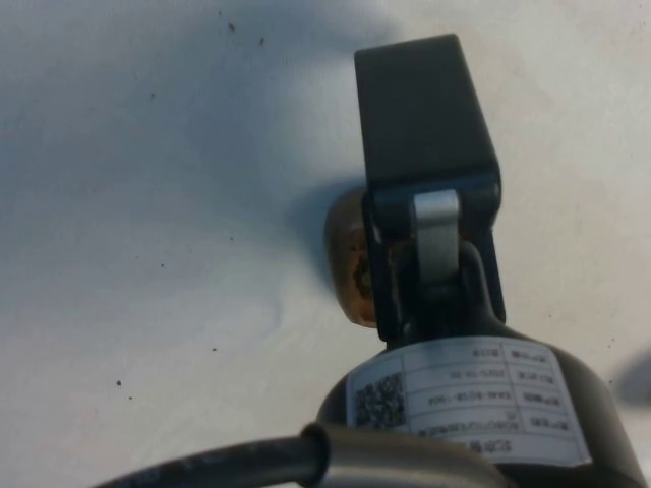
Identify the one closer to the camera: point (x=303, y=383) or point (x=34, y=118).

point (x=34, y=118)

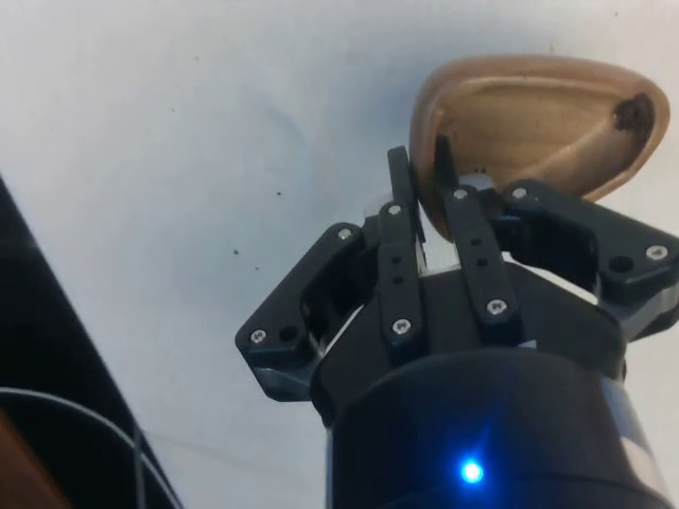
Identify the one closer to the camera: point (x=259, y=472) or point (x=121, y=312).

point (x=121, y=312)

